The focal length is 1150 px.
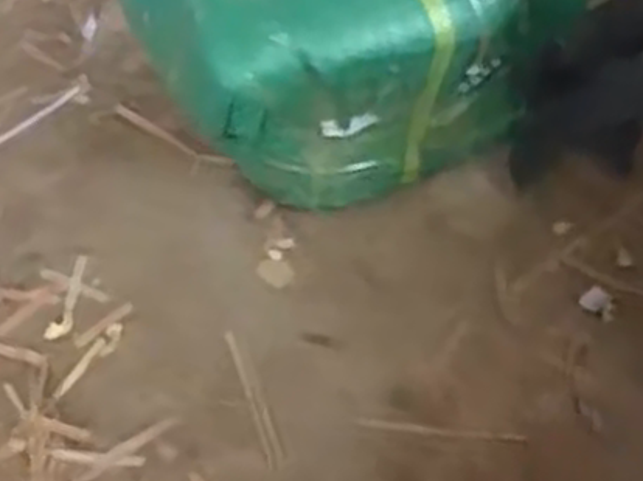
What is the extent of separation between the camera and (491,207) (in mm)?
1007

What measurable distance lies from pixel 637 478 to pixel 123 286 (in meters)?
0.45

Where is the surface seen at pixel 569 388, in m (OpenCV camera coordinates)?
(0.184, 0.110, 0.852)

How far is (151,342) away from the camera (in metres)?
0.95

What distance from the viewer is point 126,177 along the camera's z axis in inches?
41.94

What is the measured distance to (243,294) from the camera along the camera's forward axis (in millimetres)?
973

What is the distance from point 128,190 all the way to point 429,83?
1.031 feet

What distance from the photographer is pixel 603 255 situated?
956 millimetres

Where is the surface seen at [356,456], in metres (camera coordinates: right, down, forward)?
(0.026, 0.160, 0.854)

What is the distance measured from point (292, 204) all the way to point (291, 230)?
27 millimetres

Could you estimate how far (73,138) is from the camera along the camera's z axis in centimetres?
110.6

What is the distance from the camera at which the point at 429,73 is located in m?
0.88

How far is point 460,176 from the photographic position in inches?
40.62

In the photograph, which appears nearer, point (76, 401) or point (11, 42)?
point (76, 401)

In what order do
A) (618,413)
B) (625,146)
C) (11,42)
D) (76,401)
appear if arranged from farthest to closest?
(11,42) → (625,146) → (76,401) → (618,413)

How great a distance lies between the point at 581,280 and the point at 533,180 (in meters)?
0.12

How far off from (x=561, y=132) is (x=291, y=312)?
29.2 centimetres

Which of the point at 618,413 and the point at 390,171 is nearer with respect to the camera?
the point at 618,413

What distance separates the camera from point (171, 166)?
1.07 metres

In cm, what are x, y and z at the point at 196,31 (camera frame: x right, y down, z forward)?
(-9.3, -15.5, 84.7)

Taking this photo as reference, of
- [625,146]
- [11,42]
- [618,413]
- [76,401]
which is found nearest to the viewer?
[618,413]

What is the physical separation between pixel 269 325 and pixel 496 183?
24.5 centimetres

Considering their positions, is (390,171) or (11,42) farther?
(11,42)
